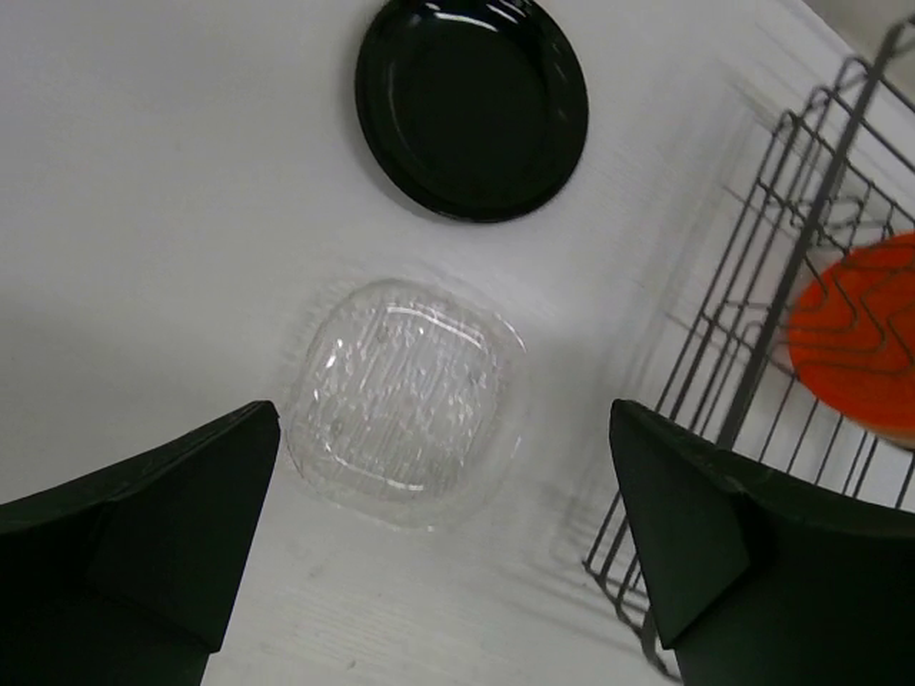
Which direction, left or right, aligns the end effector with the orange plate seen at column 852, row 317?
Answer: right
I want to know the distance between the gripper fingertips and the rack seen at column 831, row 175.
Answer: ~28.7 cm
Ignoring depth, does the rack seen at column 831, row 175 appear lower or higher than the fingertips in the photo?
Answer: higher
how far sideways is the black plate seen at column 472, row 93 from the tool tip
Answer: 1.4 cm right
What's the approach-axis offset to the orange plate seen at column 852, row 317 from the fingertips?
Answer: ~18.9 cm
